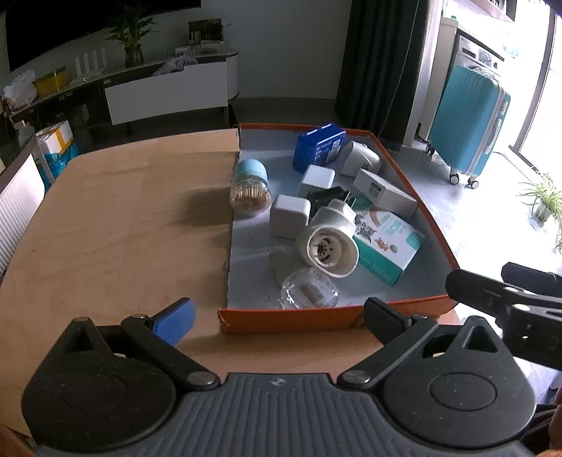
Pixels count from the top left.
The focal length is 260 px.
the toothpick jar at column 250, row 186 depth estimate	287 mm
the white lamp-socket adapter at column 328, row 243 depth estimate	231 mm
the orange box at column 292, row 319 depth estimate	193 mm
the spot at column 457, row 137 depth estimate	1035 mm
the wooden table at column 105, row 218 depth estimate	300 mm
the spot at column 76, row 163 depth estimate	405 mm
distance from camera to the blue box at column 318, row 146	337 mm
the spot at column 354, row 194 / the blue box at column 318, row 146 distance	82 mm
